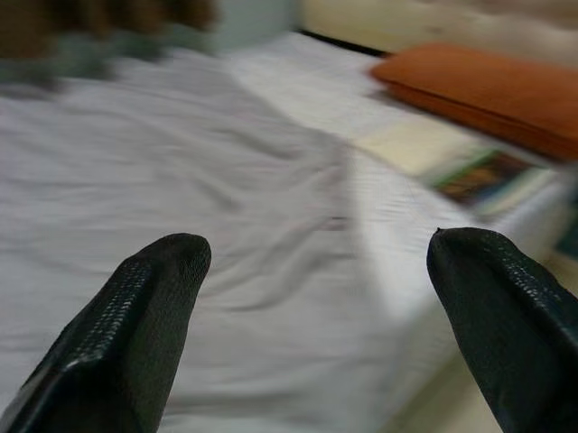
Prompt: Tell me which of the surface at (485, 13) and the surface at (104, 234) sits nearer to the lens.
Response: surface at (104, 234)

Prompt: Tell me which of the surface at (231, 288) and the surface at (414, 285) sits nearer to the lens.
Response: surface at (231, 288)

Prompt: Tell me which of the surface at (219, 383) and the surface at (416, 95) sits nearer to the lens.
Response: surface at (219, 383)

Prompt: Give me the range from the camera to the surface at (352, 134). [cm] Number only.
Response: 74.3

